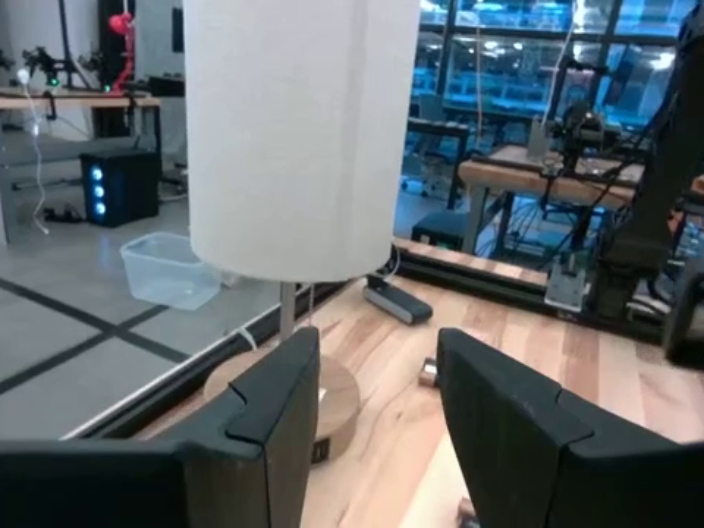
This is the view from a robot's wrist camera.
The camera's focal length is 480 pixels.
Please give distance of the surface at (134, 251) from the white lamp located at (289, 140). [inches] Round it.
95

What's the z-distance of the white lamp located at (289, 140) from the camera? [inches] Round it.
11

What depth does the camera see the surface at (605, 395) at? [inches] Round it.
21

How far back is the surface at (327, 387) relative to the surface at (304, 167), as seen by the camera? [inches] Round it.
6

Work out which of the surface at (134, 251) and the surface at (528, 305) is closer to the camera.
surface at (528, 305)

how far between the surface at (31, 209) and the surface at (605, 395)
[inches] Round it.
145

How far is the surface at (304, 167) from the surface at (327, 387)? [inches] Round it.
9

